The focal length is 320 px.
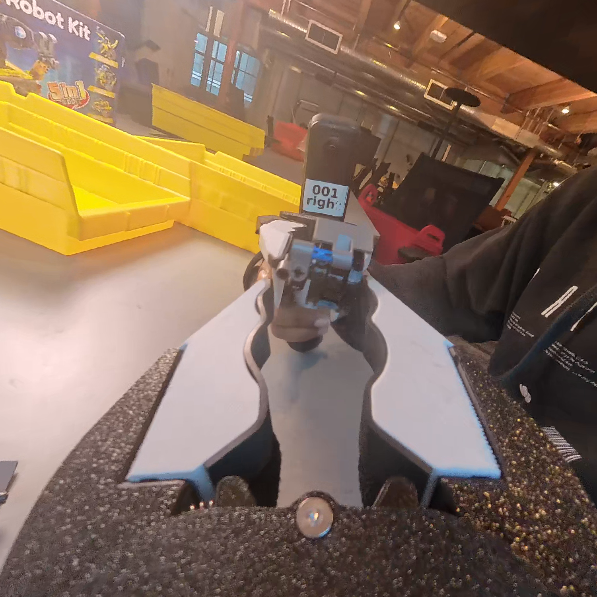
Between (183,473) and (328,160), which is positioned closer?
(183,473)

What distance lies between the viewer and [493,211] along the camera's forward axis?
407.1 cm

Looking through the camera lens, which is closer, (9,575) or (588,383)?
(9,575)

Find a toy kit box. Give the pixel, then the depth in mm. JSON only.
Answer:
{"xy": [24, 44], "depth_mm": 502}

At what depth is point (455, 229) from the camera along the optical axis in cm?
124.0

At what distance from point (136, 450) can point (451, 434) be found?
0.067 metres

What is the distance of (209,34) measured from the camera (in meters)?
3.892

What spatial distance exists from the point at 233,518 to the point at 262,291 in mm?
81

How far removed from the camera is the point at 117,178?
509mm

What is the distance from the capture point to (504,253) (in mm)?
334

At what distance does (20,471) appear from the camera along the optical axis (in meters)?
0.166

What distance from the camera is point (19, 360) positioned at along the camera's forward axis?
0.734 ft

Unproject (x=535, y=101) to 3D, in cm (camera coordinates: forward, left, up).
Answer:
(480.2, -366.5, 301.6)

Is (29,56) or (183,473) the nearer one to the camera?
(183,473)

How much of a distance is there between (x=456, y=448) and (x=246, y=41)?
6458 mm

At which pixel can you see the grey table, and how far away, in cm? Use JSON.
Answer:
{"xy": [66, 345], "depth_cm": 24.7}

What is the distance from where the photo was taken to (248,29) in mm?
5140

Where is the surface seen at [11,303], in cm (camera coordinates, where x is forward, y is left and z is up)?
(26.7, 22.0, -0.6)

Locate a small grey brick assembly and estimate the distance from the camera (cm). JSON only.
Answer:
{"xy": [328, 240], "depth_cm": 12.8}

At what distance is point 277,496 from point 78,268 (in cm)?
29.4
